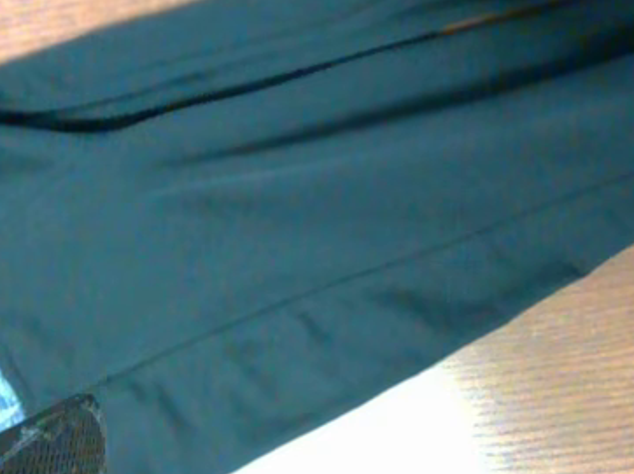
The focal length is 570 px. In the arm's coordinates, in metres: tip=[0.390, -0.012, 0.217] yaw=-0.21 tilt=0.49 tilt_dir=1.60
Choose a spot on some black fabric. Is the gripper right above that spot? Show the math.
Black fabric: at (249, 196)
Going straight down, the gripper lands at: (434, 315)
Gap right in the picture ≈ -0.107 m
Gap up in the picture ≈ 0.067 m
Picture right, in the arm's axes = (cos(yaw), sin(yaw)) = (cos(-0.21), sin(-0.21)) = (0.978, -0.208)
Picture up, in the arm's axes = (-sin(yaw), cos(yaw)) = (0.208, 0.978)
Move = gap right · picture right + gap up · picture up = -0.107 · (0.978, -0.208) + 0.067 · (0.208, 0.978) = (-0.091, 0.088) m
New position = tip + move = (0.390, -0.012) + (-0.091, 0.088) = (0.299, 0.076) m
Distance to move = √((-0.091)² + 0.088²) = 0.127 m
Lined up (within 0.02 m)? 0.127 ≥ 0.02, so no
